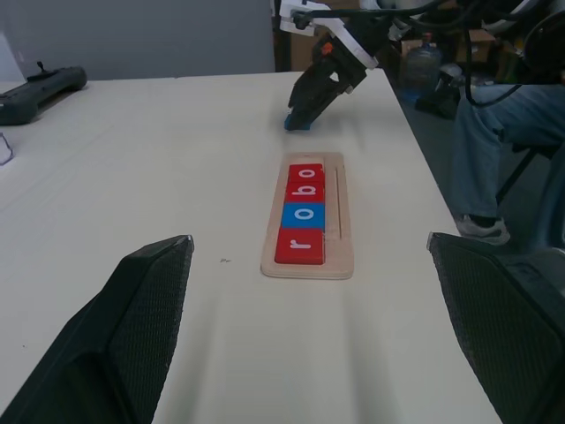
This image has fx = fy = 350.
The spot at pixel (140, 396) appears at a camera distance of 7 centimetres.
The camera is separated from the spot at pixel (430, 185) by 31 centimetres.
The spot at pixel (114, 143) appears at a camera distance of 43 centimetres.
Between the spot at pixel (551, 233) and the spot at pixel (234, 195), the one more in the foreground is the spot at pixel (234, 195).
